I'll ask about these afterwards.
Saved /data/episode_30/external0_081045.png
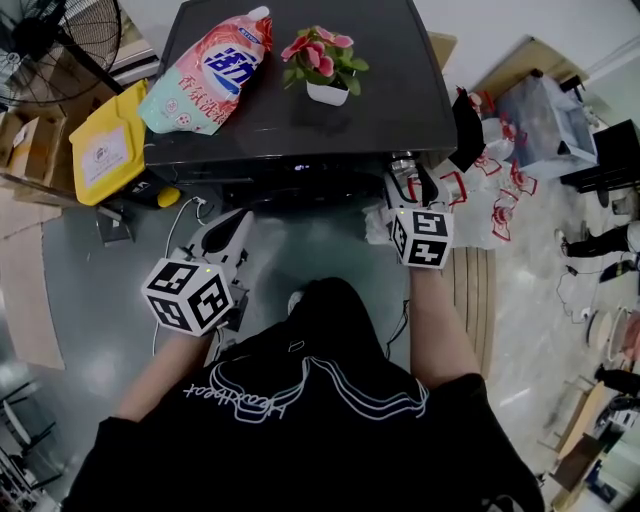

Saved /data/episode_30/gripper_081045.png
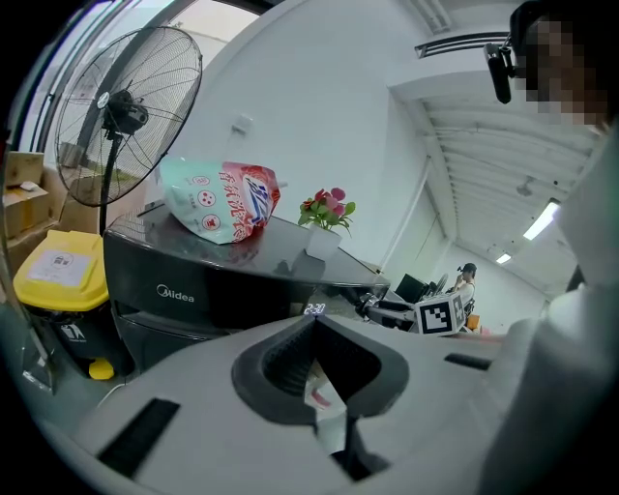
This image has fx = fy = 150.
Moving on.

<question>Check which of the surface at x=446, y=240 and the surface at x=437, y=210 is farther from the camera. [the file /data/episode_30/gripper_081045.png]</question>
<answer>surface at x=446, y=240</answer>
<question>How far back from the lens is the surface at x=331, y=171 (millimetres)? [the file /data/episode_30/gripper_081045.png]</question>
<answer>1003</answer>
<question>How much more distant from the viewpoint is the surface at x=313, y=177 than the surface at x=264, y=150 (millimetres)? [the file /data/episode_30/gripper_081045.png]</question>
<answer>217</answer>
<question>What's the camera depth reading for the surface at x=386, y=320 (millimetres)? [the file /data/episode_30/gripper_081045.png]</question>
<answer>264</answer>
